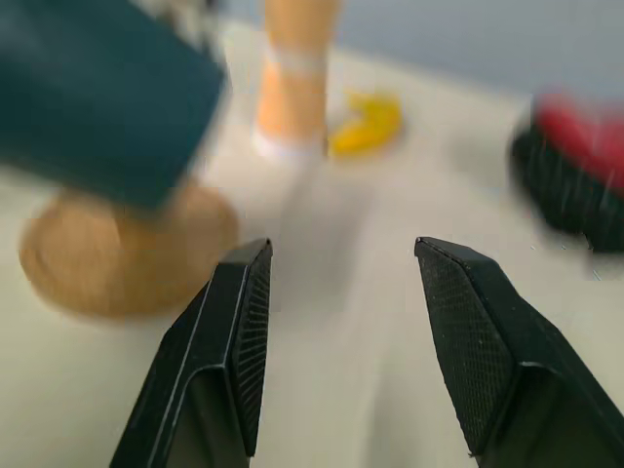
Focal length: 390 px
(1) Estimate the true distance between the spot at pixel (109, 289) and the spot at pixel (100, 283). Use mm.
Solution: 9mm
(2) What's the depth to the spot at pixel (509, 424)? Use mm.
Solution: 60mm
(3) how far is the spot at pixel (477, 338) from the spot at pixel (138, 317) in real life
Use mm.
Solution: 215mm
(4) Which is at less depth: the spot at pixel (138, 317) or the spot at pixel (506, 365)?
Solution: the spot at pixel (506, 365)
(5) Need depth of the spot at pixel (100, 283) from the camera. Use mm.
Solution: 237mm
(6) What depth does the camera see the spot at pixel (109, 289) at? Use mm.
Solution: 234mm
